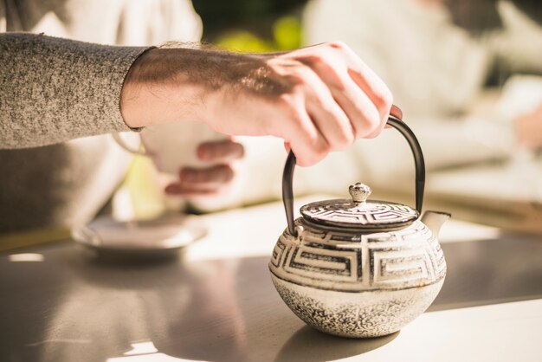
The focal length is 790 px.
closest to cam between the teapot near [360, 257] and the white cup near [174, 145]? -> The teapot.
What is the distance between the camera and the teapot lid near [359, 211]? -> 60.2 cm.
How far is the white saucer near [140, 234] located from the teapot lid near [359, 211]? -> 33.2 cm.
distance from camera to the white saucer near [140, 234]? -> 85.8 cm.
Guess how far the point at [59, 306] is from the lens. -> 70.5 cm.
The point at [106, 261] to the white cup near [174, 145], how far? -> 14.1 cm.
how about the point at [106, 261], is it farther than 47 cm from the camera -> Yes.
